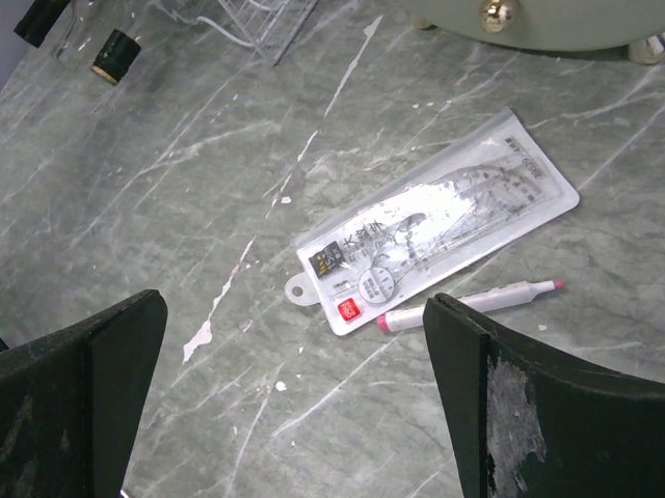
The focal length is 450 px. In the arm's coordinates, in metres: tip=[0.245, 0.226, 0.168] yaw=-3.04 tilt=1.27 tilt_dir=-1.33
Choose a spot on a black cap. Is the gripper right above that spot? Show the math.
Black cap: at (117, 52)
Spot straight below the gripper: (406, 359)
Gap right in the picture: about -0.240 m
Gap up in the picture: about 0.292 m
Picture right, in the arm's axes = (cos(yaw), sin(yaw)) = (cos(-3.04), sin(-3.04)) = (-0.995, -0.101)
Picture up, in the arm's axes = (-sin(yaw), cos(yaw)) = (0.101, -0.995)
Move = gap right * picture right + gap up * picture up = -0.240 * (-0.995, -0.101) + 0.292 * (0.101, -0.995) = (0.268, -0.266) m
Target = tip + move = (0.245, 0.226) + (0.268, -0.266) = (0.513, -0.040) m
Distance to move = sqrt(0.268^2 + (-0.266)^2) = 0.378 m
Lined up (within 0.02 m)? 0.378 >= 0.02, so no
